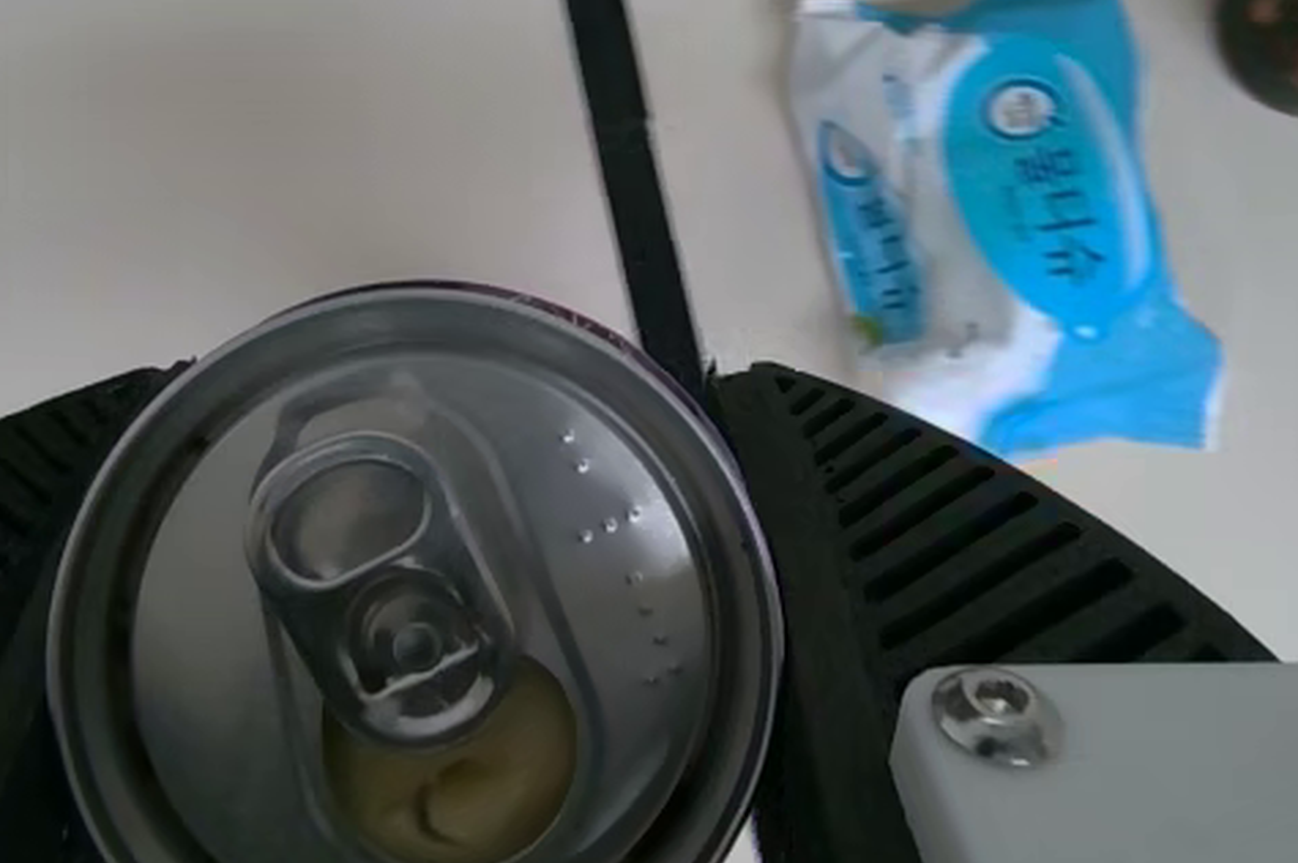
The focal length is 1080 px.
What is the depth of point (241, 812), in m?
0.079
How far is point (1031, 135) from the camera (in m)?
0.271
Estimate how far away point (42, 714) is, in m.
0.077
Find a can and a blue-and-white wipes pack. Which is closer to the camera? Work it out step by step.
Can: pixel (413, 643), depth ≈ 7.8 cm
Blue-and-white wipes pack: pixel (974, 135), depth ≈ 27.6 cm
Depths: 7.8 < 27.6
Closer to the camera: can
